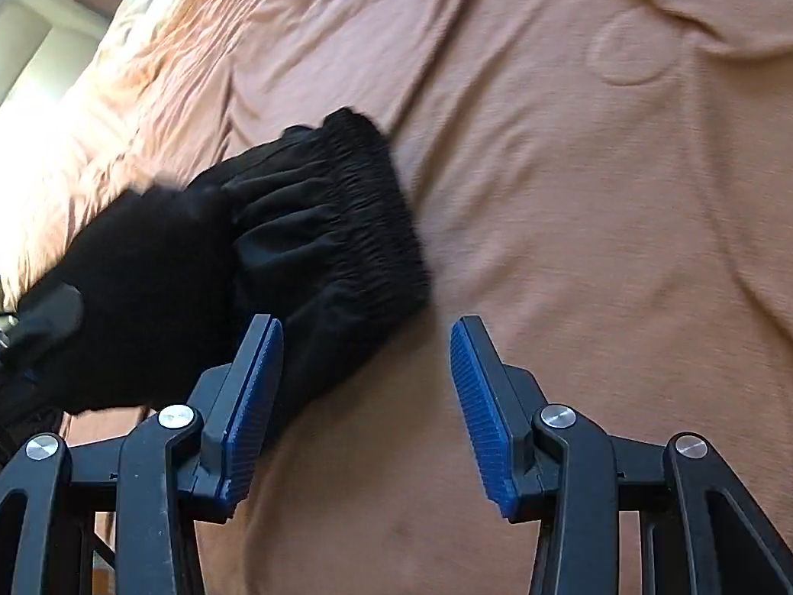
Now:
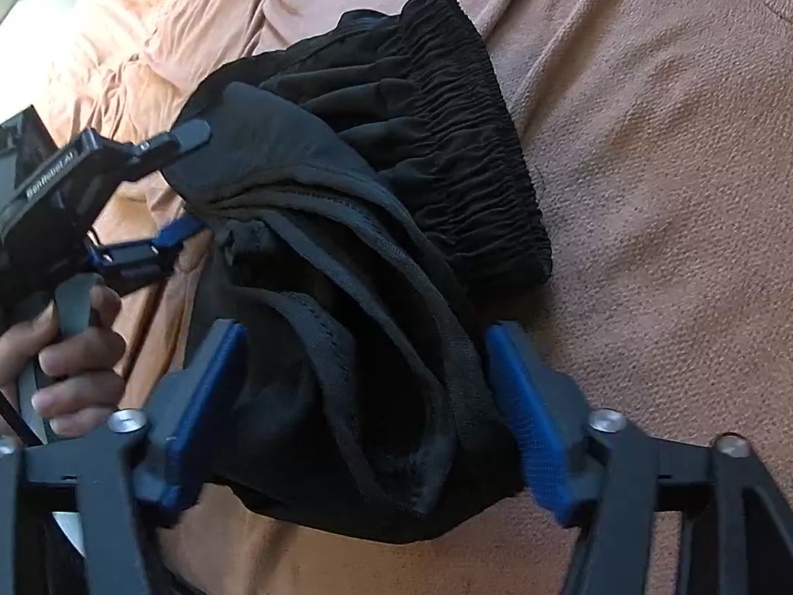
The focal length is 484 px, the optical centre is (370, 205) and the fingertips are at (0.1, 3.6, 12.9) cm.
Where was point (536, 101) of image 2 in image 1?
[423, 181]
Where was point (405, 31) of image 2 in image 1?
[323, 141]
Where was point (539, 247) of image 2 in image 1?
[420, 285]
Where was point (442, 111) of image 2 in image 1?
[346, 198]
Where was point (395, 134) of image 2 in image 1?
[317, 216]
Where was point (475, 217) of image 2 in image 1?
[371, 268]
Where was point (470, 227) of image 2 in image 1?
[367, 274]
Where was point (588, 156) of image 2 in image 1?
[457, 217]
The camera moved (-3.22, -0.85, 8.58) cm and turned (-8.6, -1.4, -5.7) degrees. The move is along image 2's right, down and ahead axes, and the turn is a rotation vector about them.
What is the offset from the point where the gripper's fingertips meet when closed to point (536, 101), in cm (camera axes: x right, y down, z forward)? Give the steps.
In image 1: (423, 181)
Lens distortion: too large to triangulate
Estimated depth ≈ 20.8 cm
Right of the camera ≈ 7.6 cm
Down from the camera ≈ -4.8 cm
From the fingertips = (right, down, depth) - fingertips = (7.6, -4.8, 20.8) - (0.1, 3.6, 12.9) = (7.5, -8.4, 7.9) cm
Would the fingertips close on that exact spot? no
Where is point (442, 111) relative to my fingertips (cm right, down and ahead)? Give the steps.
In image 1: (346, 198)
Lens distortion: small
Without the rotation = (346, 198) rotated by (8.6, 1.4, 5.7) degrees = (362, 123)
Shift in x = 362 - 442 = -80 px
Pixels from centre = 362 - 370 = -8 px
Depth = (focal length × move right - pixels from centre × move ahead) / shift = (484 × (-3.22) - (-8) × 8.58) / (-80) = (-1558.48 - (-68.64)) / (-80) = -1489.84 / (-80) = 18.6 cm
Right of the camera = (x - centre x) × depth / focal length = (442 - 370) × 18.6 / 484 = 2.8 cm
Down from the camera = (y - centre y) × depth / focal length = (111 - 205) × 18.6 / 484 = -3.6 cm
From the fingertips = (right, down, depth) - fingertips = (2.8, -3.6, 18.6) - (0.1, 3.6, 12.9) = (2.7, -7.2, 5.7) cm
Would the fingertips close on that exact spot? no
